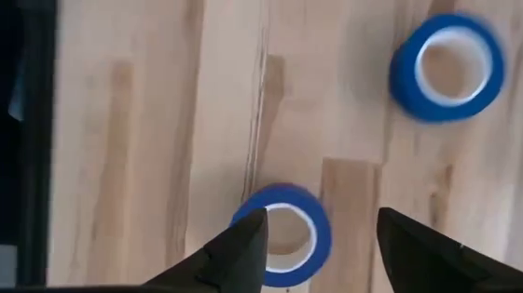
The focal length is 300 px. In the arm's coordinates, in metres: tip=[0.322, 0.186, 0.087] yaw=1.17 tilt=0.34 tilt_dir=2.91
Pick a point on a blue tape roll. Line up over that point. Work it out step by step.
Blue tape roll: pixel (285, 233)
Spot straight below the gripper: (323, 189)
Gap right in the image: about -0.026 m
Gap up in the image: about -0.031 m
Image right, in the arm's axes = (cos(yaw), sin(yaw)) = (cos(1.17), sin(1.17)) = (0.390, 0.921)
Image up, in the arm's axes = (-sin(yaw), cos(yaw)) = (-0.921, 0.390)
Move = gap right * image right + gap up * image up = -0.026 * (0.390, 0.921) + (-0.031) * (-0.921, 0.390) = (0.018, -0.036) m
Target = tip + move = (0.322, 0.186) + (0.018, -0.036) = (0.340, 0.150) m
Length of the move = sqrt(0.018^2 + (-0.036)^2) = 0.040 m
Lined up before moving (within 0.02 m)? 0.040 >= 0.02, so no
